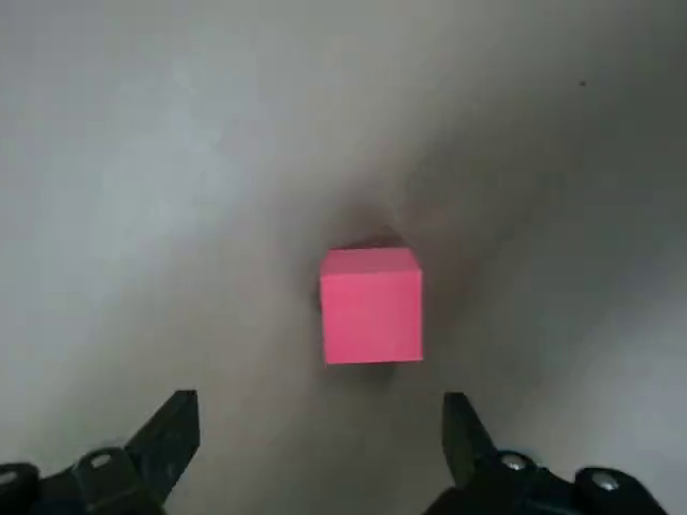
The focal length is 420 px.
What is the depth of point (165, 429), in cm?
11.6
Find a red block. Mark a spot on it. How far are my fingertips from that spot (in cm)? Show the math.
Where the fingertips would meet: pixel (323, 398), depth ≈ 15.6 cm
Red block: pixel (370, 287), depth ≈ 23.8 cm
Ahead = object depth − fingertip depth = 23.8 − 15.6 = 8.2 cm
Right of the fingertips ≈ 2.3 cm
Down from the fingertips ≈ -3.7 cm
Distance = √(ahead² + right² + down²) = √(8.2² + 2.3² + (-3.7)²) = 9.3 cm
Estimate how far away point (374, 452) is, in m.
0.346
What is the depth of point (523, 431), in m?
0.337
